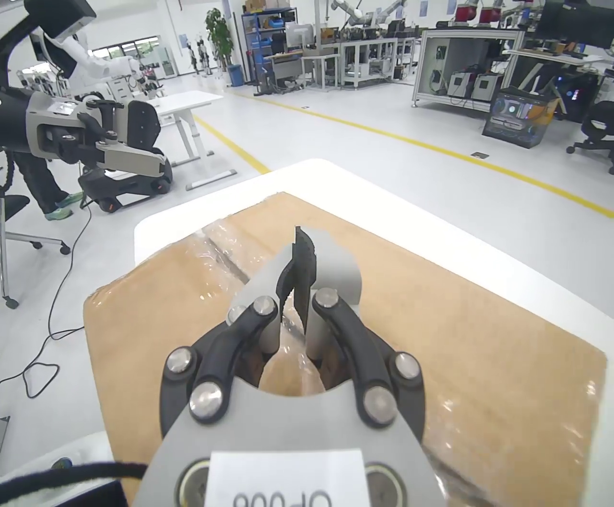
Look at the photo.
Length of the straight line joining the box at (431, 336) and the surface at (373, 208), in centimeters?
About 42.1 centimeters.
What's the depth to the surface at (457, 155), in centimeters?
The surface at (457, 155) sits about 193.3 centimeters away.
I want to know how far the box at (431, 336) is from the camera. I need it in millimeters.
Close to 137 millimeters.
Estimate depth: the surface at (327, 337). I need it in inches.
Depth: 3.2 inches.
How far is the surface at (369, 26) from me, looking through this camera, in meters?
It's about 3.775 meters away.
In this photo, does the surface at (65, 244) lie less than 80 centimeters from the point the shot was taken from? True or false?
false
